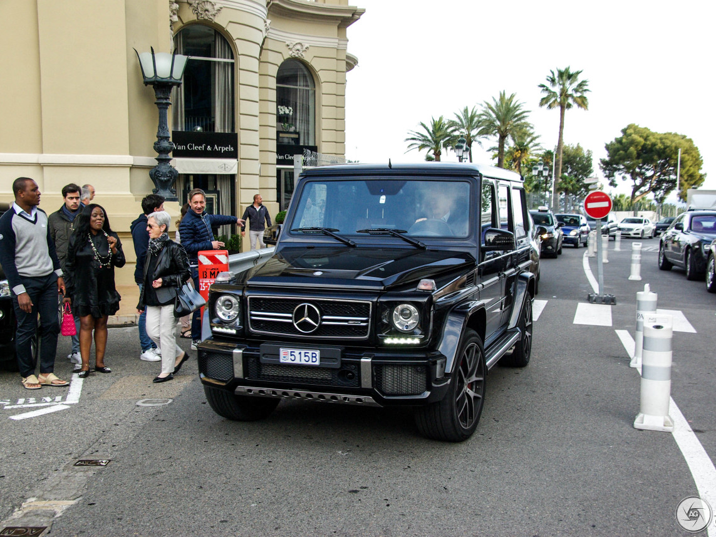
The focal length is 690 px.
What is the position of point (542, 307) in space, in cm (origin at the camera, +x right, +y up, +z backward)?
(331, -71, -1241)

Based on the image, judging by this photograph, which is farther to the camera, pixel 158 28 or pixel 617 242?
pixel 617 242

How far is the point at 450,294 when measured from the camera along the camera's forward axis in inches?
191

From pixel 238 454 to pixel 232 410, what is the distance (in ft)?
1.84

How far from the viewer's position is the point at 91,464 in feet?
15.4

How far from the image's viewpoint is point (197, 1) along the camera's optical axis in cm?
2036

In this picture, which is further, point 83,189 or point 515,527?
point 83,189

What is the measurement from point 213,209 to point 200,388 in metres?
15.4

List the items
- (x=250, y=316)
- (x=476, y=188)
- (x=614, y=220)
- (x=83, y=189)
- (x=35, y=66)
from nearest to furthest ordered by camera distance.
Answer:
1. (x=250, y=316)
2. (x=476, y=188)
3. (x=83, y=189)
4. (x=35, y=66)
5. (x=614, y=220)

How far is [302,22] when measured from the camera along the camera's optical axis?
25232mm

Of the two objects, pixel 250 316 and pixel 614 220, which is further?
pixel 614 220

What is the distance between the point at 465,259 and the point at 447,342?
1026 mm

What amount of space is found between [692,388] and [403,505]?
4.16 m

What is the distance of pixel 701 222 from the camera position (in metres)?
17.7

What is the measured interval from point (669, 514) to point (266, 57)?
22686 millimetres

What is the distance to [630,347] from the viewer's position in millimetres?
8861

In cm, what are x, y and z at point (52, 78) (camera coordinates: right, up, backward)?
(-575, 358, -1315)

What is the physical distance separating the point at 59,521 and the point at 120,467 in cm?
81

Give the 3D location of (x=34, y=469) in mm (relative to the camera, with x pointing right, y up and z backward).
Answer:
(-2146, -1336, -4634)

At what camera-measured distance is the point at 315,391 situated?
460cm

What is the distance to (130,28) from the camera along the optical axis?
13874mm

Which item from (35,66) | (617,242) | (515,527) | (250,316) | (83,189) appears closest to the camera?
(515,527)

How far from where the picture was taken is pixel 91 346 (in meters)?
8.81
